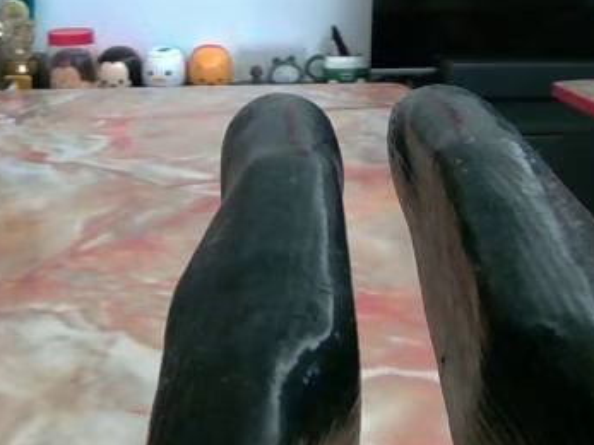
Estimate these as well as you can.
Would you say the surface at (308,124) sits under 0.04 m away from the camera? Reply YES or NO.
NO

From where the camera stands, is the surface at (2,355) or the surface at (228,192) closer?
the surface at (228,192)

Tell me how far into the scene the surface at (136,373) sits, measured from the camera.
0.346 m

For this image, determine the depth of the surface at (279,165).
0.077 m

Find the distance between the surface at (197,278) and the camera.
0.067 m

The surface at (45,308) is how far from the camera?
0.403 m

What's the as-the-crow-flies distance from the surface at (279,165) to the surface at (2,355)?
0.331 m

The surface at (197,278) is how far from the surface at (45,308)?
0.366 m

